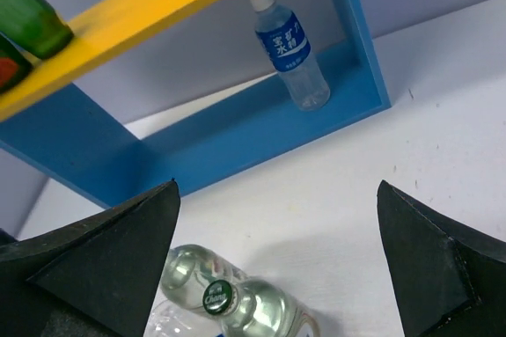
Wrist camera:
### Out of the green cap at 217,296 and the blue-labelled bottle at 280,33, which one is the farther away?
The blue-labelled bottle is more distant.

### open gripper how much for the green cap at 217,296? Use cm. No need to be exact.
That'd be about 3cm.

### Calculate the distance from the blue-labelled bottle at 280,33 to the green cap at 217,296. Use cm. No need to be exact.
34cm or so.

